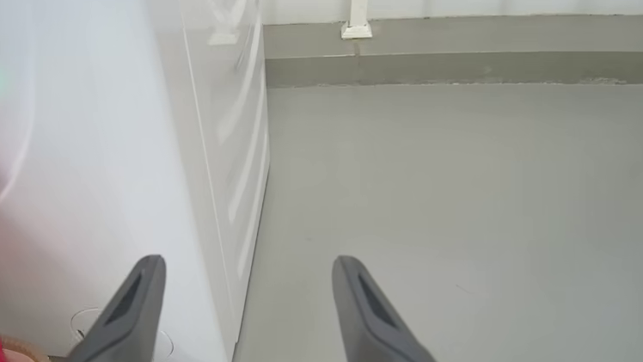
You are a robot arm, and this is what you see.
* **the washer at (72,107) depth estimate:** 24.5 centimeters.
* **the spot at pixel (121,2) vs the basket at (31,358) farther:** The basket at (31,358).
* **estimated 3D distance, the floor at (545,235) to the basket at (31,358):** 67.1 centimeters.
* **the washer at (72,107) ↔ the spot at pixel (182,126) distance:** 6.9 centimeters.
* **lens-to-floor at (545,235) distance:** 66.9 centimeters.
